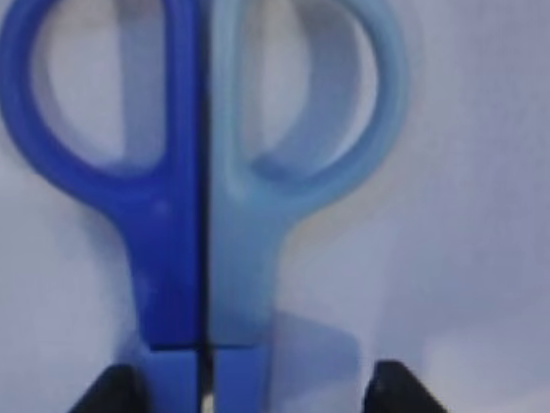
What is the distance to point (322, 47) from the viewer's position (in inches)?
4.19

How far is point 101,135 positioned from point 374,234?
0.139 feet

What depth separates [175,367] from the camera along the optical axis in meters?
0.112

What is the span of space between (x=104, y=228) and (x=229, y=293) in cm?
2.1

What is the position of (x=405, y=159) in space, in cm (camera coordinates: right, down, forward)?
(1.9, -0.7, 11.4)

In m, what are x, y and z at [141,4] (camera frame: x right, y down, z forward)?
(-0.018, -0.027, 0.104)

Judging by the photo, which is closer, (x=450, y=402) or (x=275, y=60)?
(x=275, y=60)

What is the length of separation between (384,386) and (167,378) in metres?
0.031

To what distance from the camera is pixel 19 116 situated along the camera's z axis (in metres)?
0.103

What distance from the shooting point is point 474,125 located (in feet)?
0.373

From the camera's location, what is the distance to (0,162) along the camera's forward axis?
4.30 inches

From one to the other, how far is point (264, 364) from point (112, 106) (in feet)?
0.141

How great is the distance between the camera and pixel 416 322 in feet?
0.402

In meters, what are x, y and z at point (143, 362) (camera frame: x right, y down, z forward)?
(-0.019, 0.022, 0.112)

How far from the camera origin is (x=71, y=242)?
0.113 metres

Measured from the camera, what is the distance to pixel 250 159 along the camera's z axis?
11.0 centimetres

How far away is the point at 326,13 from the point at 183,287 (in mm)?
42

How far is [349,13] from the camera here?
0.345 feet

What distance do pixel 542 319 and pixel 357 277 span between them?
1.20 inches

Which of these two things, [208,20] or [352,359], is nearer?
[208,20]
